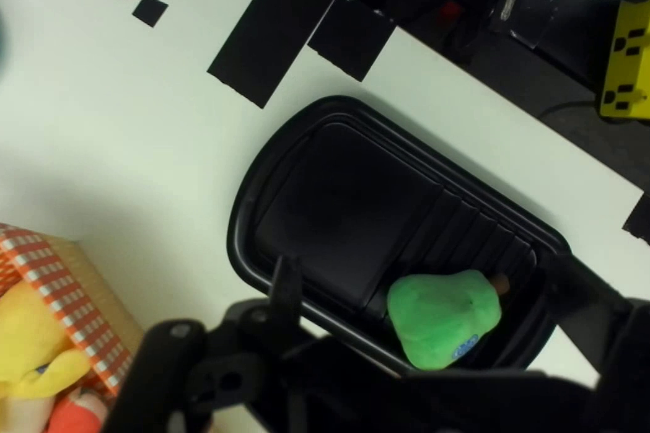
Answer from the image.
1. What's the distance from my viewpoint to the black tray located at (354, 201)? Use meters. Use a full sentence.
From where the picture was taken, the black tray located at (354, 201) is about 0.360 meters away.
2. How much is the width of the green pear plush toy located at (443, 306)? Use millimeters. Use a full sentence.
The green pear plush toy located at (443, 306) measures 79 millimeters across.
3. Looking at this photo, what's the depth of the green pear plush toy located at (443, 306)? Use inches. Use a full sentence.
The estimated depth of the green pear plush toy located at (443, 306) from the camera is 12.4 inches.
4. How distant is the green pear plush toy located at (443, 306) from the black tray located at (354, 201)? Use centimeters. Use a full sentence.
Between the black tray located at (354, 201) and the green pear plush toy located at (443, 306), the distance is 10.5 centimeters.
